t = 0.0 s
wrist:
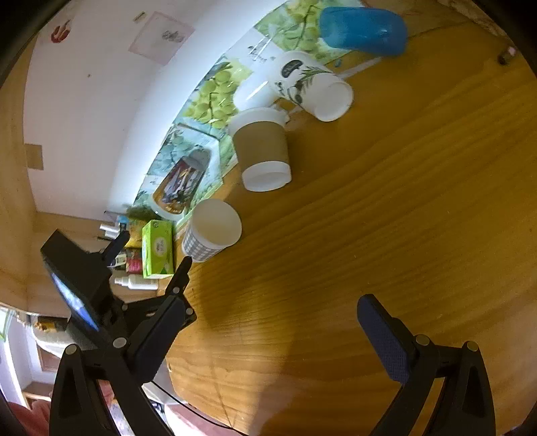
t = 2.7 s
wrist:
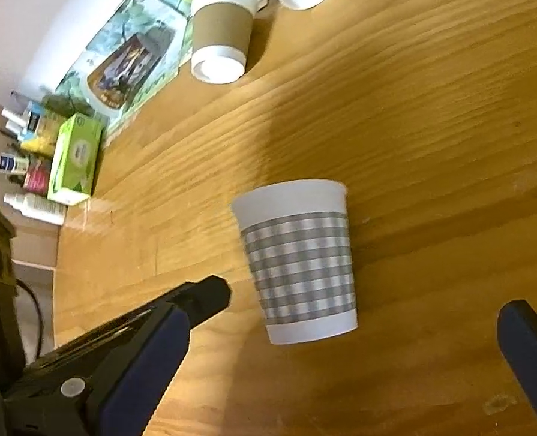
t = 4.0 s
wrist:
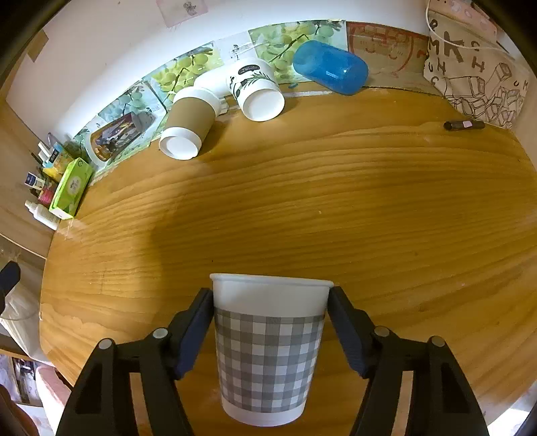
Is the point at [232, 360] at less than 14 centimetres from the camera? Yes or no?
yes
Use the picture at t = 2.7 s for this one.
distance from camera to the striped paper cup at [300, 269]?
about 19.5 centimetres
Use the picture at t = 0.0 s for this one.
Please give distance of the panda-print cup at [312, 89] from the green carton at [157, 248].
about 42.4 centimetres
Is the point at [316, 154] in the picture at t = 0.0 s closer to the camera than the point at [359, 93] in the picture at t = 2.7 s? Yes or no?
yes
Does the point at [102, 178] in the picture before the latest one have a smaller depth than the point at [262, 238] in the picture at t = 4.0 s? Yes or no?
no
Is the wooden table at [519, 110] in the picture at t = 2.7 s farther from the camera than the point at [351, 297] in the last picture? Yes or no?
yes
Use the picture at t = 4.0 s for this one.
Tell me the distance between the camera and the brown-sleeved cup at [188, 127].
about 19.9 centimetres
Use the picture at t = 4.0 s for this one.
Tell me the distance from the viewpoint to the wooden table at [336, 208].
about 16.8 centimetres
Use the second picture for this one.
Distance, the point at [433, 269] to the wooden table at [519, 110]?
about 11.0 centimetres
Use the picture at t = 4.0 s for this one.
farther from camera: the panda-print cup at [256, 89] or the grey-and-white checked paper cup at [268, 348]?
the panda-print cup
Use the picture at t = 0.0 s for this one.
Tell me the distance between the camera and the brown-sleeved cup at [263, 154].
about 19.8 centimetres
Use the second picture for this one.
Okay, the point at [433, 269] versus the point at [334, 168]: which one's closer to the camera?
the point at [433, 269]
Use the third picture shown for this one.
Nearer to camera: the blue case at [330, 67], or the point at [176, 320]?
the point at [176, 320]
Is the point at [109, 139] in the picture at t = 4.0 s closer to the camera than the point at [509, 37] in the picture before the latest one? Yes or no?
no
